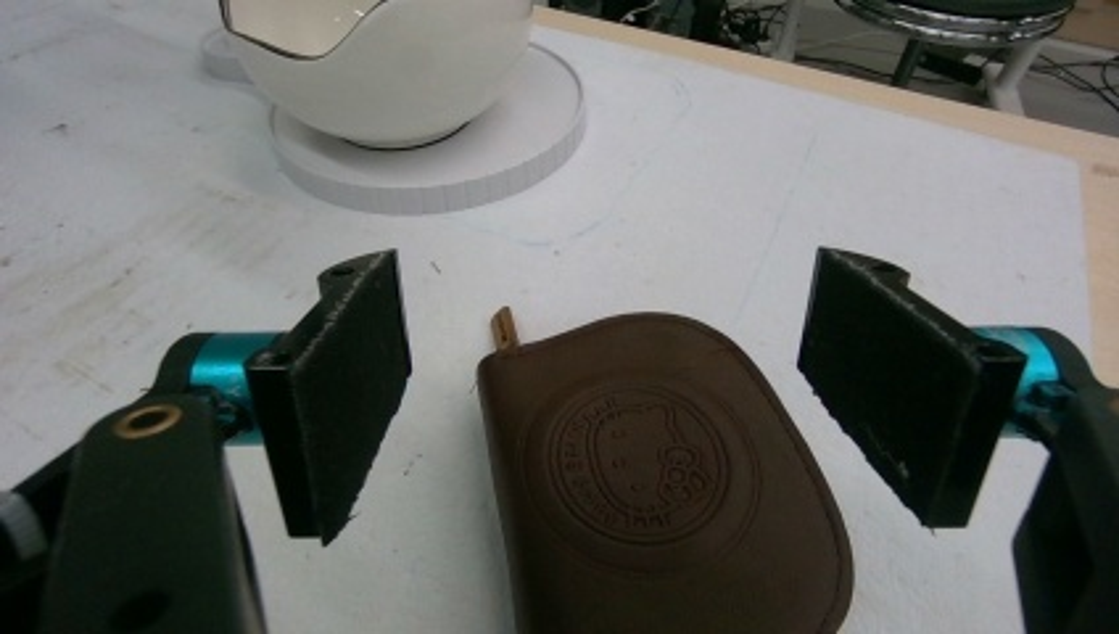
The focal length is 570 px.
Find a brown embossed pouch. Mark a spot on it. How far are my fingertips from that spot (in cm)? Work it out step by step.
Where the fingertips would meet: at (603, 360), depth ≈ 11.2 cm
Brown embossed pouch: at (674, 532), depth ≈ 13.6 cm
Ahead = object depth − fingertip depth = 13.6 − 11.2 = 2.4 cm
Right of the fingertips ≈ 1.9 cm
Down from the fingertips ≈ 4.3 cm
Straight-line distance = √(ahead² + right² + down²) = √(2.4² + 1.9² + 4.3²) = 5.3 cm
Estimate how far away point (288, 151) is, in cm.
27.1
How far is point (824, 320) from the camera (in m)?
0.11
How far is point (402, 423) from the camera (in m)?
0.19
